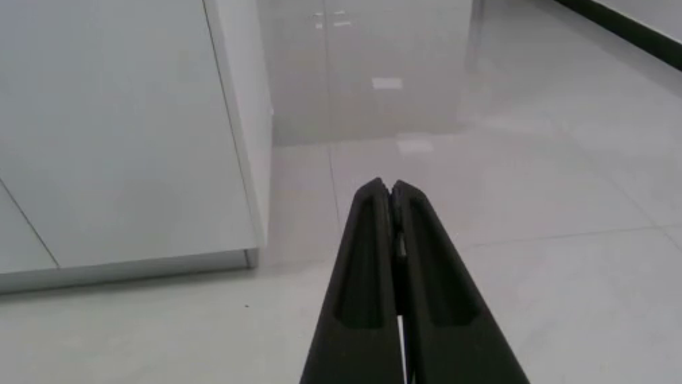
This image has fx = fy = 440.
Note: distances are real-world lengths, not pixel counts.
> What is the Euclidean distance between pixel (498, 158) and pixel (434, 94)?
28.2 centimetres
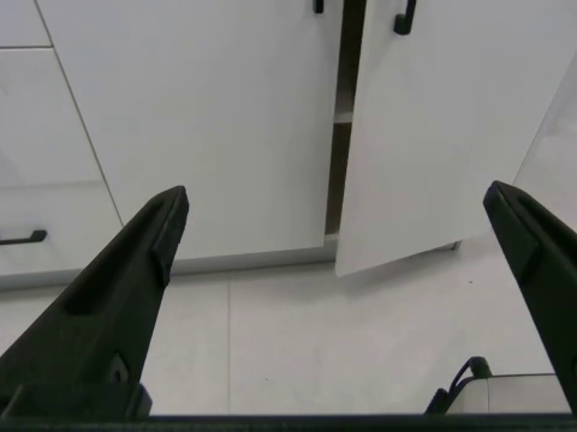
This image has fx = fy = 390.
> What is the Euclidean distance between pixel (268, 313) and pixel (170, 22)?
57.4 centimetres
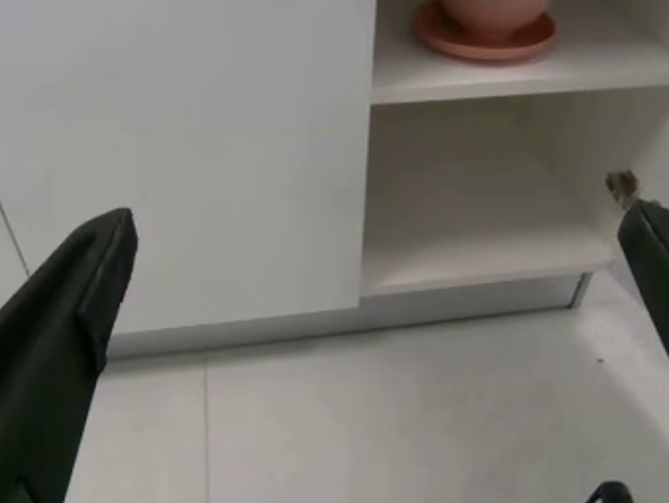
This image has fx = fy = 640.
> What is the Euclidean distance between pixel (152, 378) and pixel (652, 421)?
68.0 centimetres
